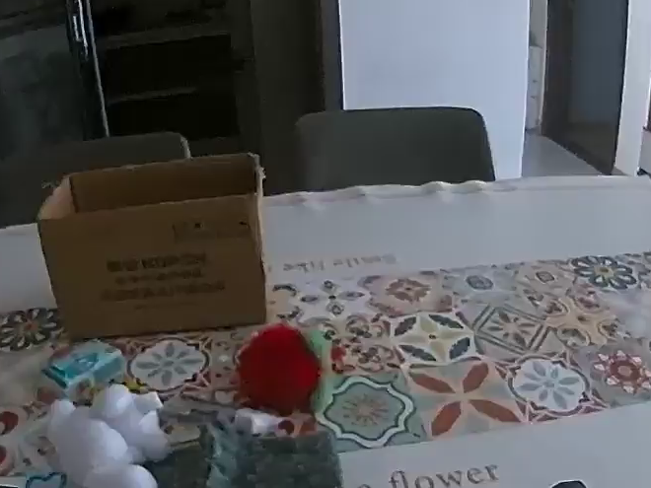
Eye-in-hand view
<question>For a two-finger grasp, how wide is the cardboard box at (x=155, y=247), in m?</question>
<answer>It measures about 0.224 m.</answer>
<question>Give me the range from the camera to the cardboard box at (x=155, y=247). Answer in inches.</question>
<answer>Roughly 23.3 in.</answer>
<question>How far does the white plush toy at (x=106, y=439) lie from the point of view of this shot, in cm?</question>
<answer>Somewhere near 44.3 cm.</answer>
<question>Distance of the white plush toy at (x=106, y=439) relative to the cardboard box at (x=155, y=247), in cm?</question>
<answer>It comes to 22.0 cm.</answer>
